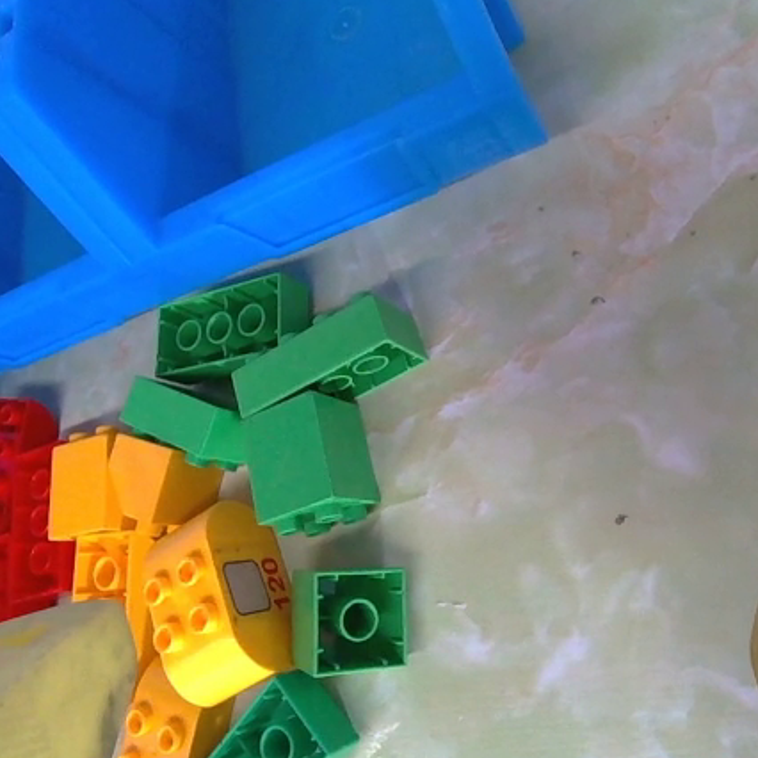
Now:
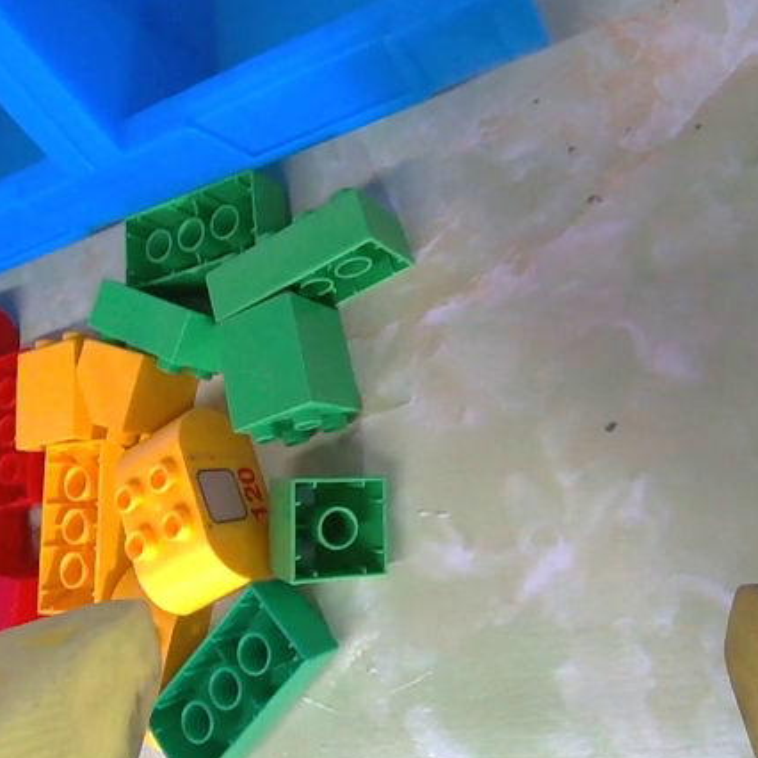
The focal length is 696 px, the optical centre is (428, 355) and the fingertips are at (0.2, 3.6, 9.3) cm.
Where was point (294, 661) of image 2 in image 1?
[316, 754]
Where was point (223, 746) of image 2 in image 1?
out of view
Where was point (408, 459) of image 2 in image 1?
[425, 551]
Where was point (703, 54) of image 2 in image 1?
[695, 166]
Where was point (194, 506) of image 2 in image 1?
[221, 599]
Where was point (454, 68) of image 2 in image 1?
[461, 165]
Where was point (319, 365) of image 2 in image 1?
[340, 460]
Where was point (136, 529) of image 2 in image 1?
[164, 622]
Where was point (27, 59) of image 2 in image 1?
[75, 175]
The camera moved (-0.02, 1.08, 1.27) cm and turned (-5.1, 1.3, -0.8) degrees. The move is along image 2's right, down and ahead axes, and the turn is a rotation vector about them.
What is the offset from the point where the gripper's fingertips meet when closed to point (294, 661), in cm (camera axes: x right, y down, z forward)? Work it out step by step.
Same point in image 1: (316, 754)
Lens distortion: small, but the point shifts too little to triangulate reliably
Depth ≈ 21.9 cm
Right of the camera = (x - centre x) · depth / focal length = (294 - 428) · 21.9 / 696 = -4.2 cm
Down from the camera = (y - centre y) · depth / focal length = (661 - 355) · 21.9 / 696 = 9.6 cm
From the fingertips = (right, down, depth) - fingertips = (-4.2, 9.6, 21.9) - (0.2, 3.6, 9.3) = (-4.4, 6.0, 12.6) cm
Would closing now pinch that exact spot? no
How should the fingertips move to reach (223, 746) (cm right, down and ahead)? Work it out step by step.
Same point in image 1: out of view, so can't triangulate
Depth ≈ 22.2 cm
Right of the camera ≈ -6.6 cm
Down from the camera ≈ 12.7 cm
From the fingertips = (right, down, depth) - fingertips = (-6.6, 12.7, 22.2) - (0.2, 3.6, 9.3) = (-6.8, 9.1, 12.9) cm
Would closing now pinch that exact spot? no
